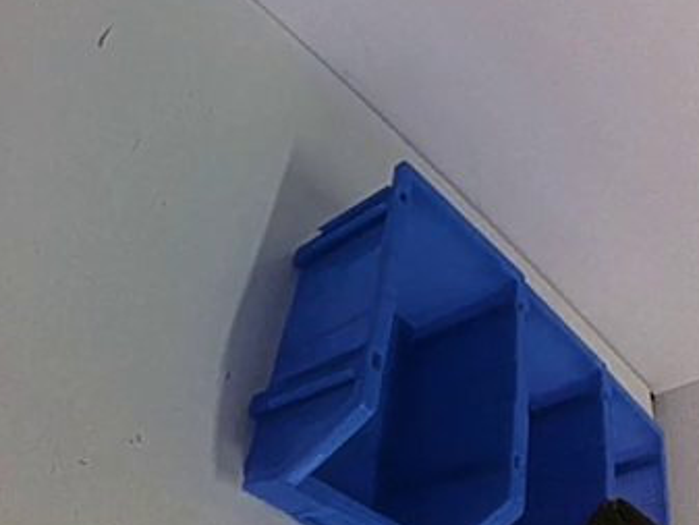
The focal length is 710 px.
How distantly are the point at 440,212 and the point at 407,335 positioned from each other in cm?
13.8

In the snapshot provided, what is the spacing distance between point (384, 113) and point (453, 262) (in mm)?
239

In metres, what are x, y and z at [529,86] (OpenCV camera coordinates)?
(0.186, -0.176, 0.689)

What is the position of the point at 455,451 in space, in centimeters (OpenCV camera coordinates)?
(7.8, 13.7, 50.0)

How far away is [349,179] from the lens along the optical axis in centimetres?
64.8

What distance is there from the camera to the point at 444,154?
770 mm

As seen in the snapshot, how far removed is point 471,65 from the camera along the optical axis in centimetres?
67.9

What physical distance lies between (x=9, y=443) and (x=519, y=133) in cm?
59.1

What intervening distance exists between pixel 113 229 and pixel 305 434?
6.88 inches

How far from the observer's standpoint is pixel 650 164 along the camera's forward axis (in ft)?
2.439

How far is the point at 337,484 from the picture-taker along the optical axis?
0.485 metres

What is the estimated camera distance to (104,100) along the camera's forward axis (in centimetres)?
46.0

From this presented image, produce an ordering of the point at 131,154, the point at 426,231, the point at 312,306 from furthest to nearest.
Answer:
the point at 426,231 > the point at 312,306 > the point at 131,154

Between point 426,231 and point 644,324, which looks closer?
point 426,231

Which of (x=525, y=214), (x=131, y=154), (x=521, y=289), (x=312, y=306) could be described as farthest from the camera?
(x=525, y=214)

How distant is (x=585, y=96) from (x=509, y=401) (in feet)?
1.160

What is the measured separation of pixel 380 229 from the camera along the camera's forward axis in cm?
48.8

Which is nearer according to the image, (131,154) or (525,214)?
(131,154)

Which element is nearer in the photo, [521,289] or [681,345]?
[521,289]

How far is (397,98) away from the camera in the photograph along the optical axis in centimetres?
72.0

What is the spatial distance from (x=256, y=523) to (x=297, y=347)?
0.123m

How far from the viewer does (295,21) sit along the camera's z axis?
664 millimetres

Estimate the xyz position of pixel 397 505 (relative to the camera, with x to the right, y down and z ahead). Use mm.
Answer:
(37, 179, 503)
